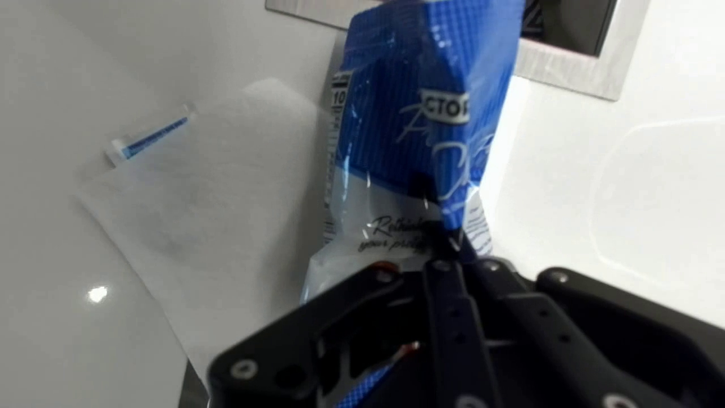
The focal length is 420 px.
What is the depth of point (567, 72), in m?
0.208
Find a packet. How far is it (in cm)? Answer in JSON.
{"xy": [421, 80], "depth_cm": 12.6}
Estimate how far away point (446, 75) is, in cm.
12.1
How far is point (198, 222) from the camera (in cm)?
20.9
